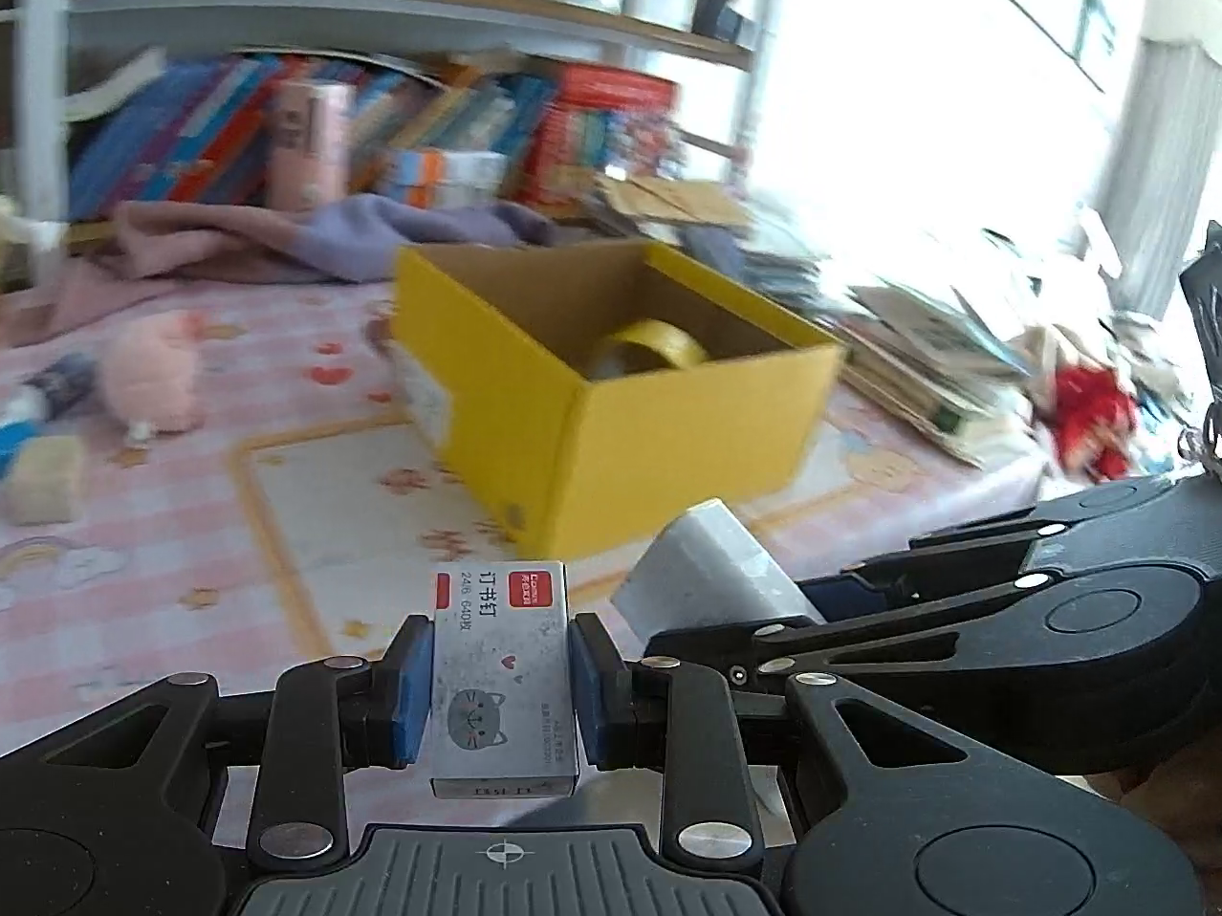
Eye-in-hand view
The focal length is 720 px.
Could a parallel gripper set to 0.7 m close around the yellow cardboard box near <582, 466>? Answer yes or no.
Yes
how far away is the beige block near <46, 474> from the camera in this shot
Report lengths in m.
About 0.356 m
